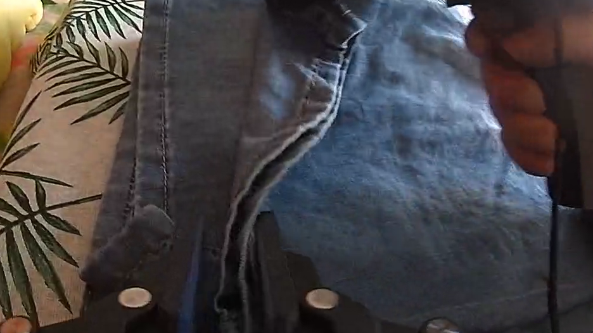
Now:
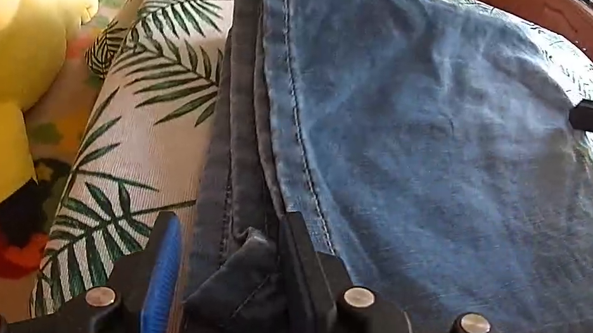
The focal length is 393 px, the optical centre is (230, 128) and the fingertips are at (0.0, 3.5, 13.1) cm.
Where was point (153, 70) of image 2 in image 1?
[73, 73]
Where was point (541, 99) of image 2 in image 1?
[468, 78]
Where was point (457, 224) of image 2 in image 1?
[360, 206]
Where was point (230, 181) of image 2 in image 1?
[134, 173]
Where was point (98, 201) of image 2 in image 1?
[17, 198]
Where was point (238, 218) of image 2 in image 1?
[139, 207]
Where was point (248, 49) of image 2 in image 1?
[158, 48]
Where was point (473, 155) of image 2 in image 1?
[386, 137]
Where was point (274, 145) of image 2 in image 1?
[166, 137]
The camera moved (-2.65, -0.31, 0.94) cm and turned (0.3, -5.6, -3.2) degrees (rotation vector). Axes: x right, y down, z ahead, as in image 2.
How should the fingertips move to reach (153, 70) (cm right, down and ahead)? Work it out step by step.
In image 1: (73, 73)
Lens distortion: too large to triangulate
Estimated depth ≈ 22.1 cm
Right of the camera ≈ -4.4 cm
Down from the camera ≈ -3.4 cm
Offset = (right, down, depth) - fingertips = (-4.4, -3.4, 22.1) - (0.0, 3.5, 13.1) = (-4.4, -6.9, 9.0) cm
Between the fingers? no
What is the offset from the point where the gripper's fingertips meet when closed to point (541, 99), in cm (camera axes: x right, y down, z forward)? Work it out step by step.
In image 1: (468, 78)
Lens distortion: too large to triangulate
Estimated depth ≈ 20.0 cm
Right of the camera ≈ 20.8 cm
Down from the camera ≈ -1.9 cm
Offset = (right, down, depth) - fingertips = (20.8, -1.9, 20.0) - (0.0, 3.5, 13.1) = (20.8, -5.4, 6.9) cm
Between the fingers? no
